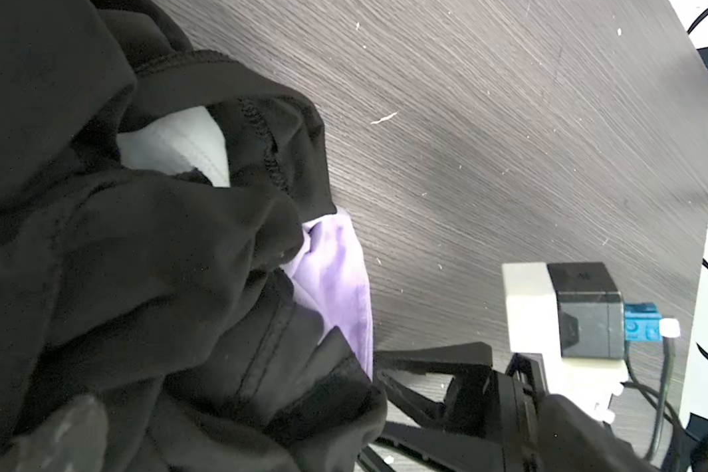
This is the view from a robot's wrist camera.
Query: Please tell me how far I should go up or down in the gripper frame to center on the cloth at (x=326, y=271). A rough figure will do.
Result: Down 6 cm.
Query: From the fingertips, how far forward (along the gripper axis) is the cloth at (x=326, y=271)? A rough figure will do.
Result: 12 cm.
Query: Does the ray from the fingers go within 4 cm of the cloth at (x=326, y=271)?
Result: No.
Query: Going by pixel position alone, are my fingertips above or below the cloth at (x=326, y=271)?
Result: Below.
